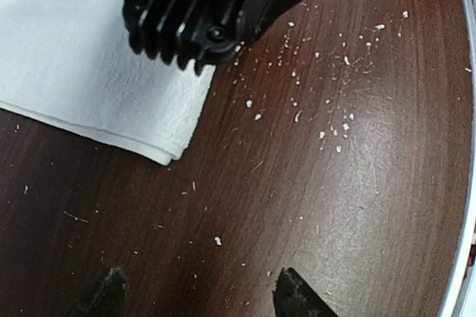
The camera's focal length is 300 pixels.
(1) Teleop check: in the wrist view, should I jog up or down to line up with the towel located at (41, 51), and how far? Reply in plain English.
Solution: Go 56 millimeters up.
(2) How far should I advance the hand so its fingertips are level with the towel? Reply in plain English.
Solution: About 143 millimeters along the axis.
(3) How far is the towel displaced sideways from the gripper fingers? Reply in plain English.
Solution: 116 millimeters left or so.
